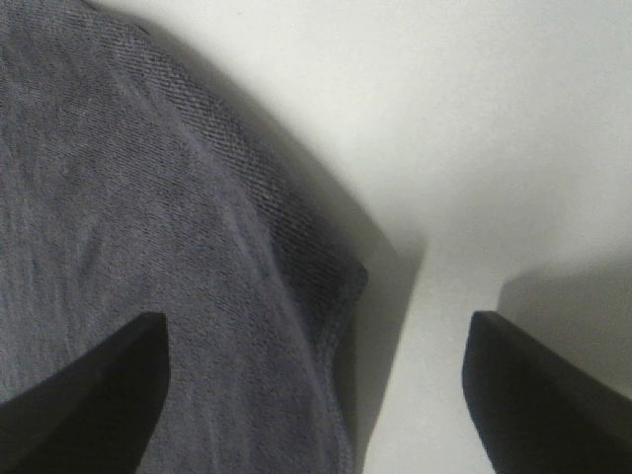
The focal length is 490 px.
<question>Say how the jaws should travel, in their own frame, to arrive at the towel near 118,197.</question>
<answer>left 83 mm / up 5 mm / forward 103 mm</answer>
